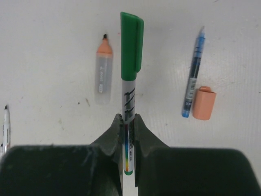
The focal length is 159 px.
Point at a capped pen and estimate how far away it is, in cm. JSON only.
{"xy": [129, 98], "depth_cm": 11.5}
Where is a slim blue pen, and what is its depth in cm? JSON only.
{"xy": [193, 73], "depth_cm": 21.3}
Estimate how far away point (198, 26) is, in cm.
20.6
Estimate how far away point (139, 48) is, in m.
0.099
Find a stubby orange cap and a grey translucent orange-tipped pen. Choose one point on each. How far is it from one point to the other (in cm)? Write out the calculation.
Stubby orange cap: pixel (203, 103), depth ≈ 21.2 cm
Grey translucent orange-tipped pen: pixel (104, 69), depth ≈ 22.8 cm
Offset across the image ≈ 14.4 cm
Depth offset = 22.8 - 21.2 = 1.6 cm
Total distance = sqrt(offset across the image^2 + depth offset^2) = sqrt(14.4^2 + 1.6^2) = 14.5 cm
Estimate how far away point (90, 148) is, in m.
0.034
